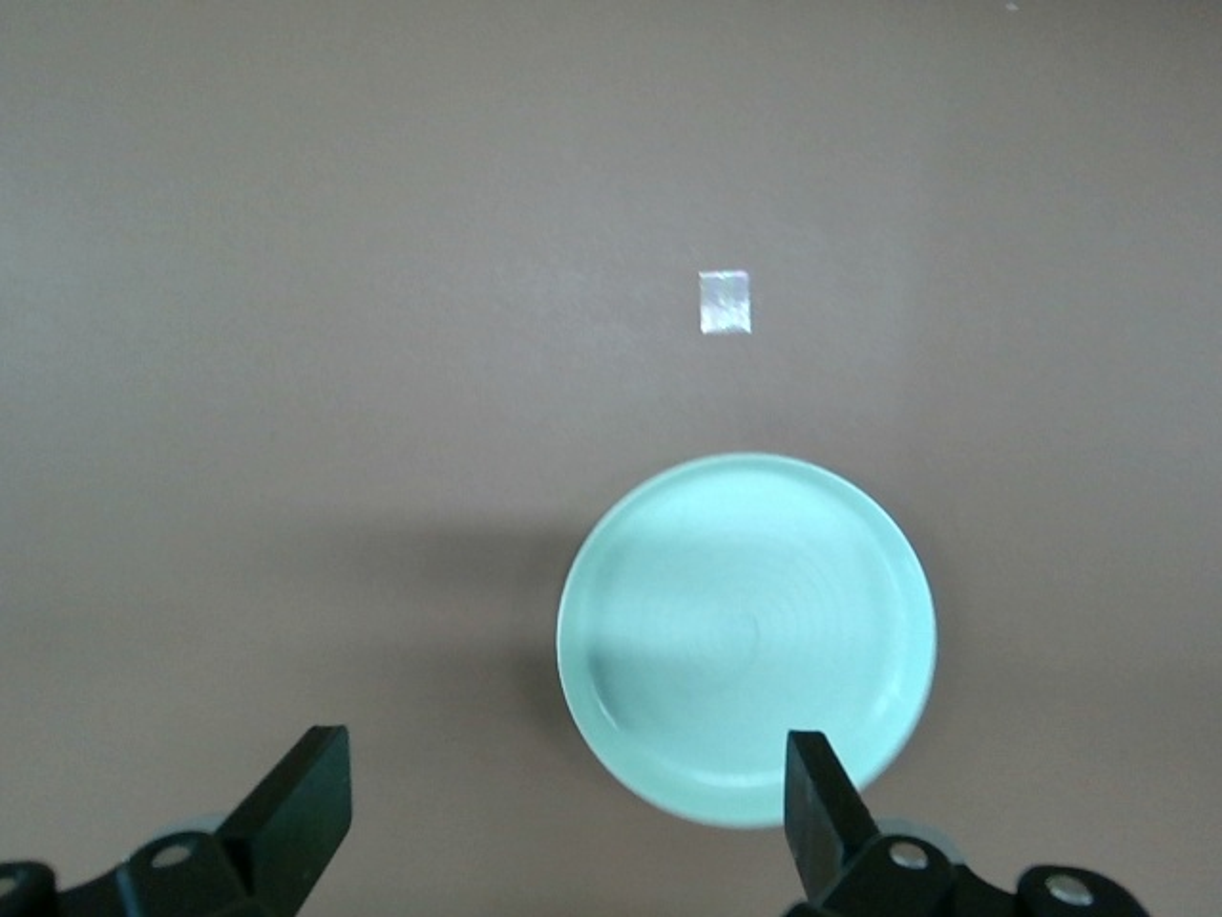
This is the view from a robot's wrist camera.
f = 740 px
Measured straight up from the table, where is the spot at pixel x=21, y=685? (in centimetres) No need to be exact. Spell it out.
zero centimetres
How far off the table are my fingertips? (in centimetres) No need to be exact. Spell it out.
twenty-one centimetres
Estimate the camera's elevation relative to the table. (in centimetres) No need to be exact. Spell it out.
thirty-seven centimetres
